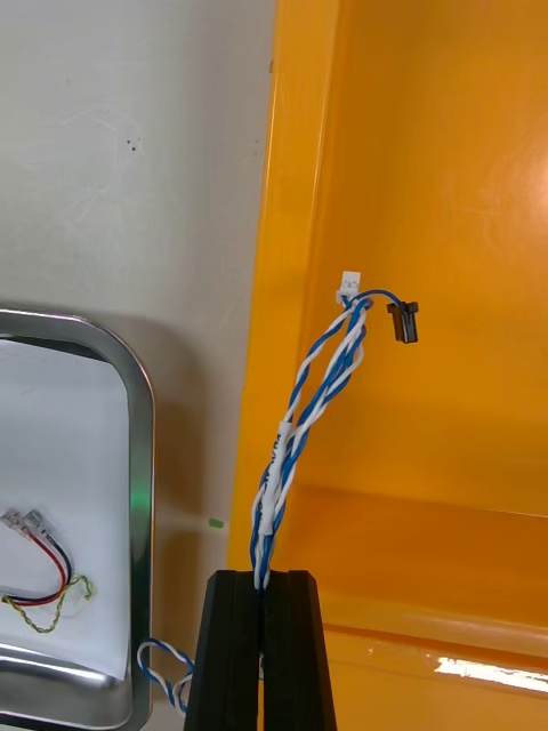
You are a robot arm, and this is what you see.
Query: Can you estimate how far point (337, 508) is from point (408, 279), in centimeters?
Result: 11.3 centimetres
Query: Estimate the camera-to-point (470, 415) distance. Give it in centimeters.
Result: 21.1 centimetres
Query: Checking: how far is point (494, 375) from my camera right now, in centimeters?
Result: 20.4 centimetres
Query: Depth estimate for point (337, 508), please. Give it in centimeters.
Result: 21.9 centimetres
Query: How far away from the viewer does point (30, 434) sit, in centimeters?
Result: 23.7 centimetres
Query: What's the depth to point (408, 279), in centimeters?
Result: 19.6 centimetres
